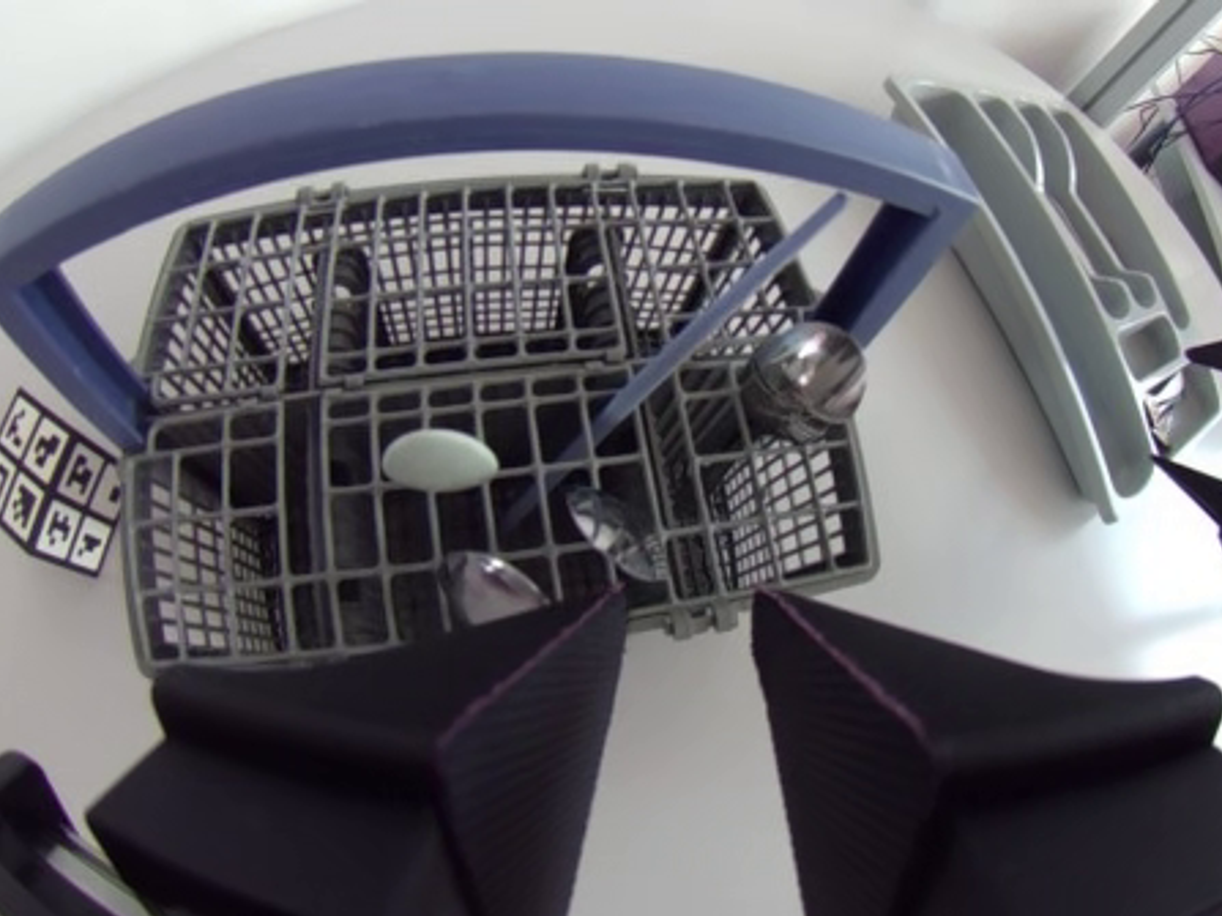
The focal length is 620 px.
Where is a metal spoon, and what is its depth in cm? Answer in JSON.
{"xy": [611, 523], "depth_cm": 15.5}
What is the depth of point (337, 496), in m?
0.140
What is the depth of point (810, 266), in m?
0.367
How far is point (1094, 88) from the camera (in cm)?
61.7
